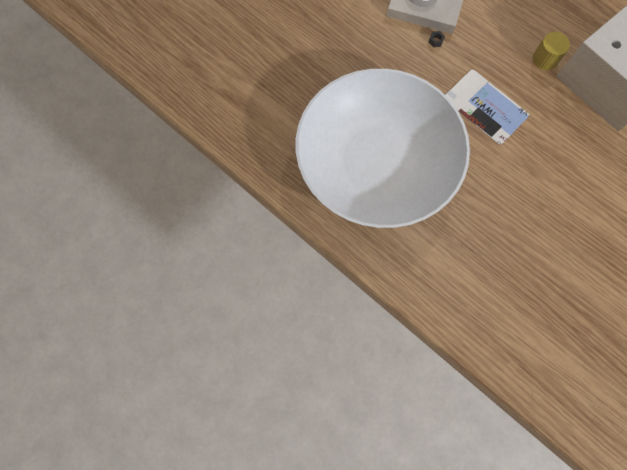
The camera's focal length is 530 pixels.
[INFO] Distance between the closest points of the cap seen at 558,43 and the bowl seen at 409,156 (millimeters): 136
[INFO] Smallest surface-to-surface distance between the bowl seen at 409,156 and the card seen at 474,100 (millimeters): 39
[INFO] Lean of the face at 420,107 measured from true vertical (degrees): 46
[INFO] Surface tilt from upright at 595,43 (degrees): 89
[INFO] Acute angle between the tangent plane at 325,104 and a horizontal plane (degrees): 54
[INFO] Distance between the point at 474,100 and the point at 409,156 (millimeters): 106
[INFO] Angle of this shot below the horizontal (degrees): 74
